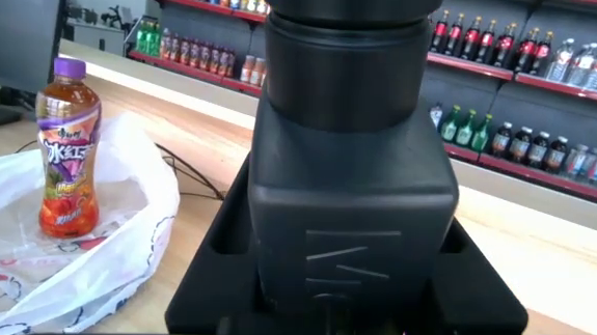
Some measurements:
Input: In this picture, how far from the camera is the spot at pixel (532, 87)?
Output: 1.62 m.
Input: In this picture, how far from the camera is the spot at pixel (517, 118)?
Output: 1.70 m.
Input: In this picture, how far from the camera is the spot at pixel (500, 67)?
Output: 1.56 m.
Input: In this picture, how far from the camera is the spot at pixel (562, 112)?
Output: 1.61 m.
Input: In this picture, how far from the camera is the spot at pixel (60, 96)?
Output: 0.38 m.
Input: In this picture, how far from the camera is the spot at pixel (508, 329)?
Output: 0.06 m.
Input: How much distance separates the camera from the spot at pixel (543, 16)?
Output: 1.56 m.
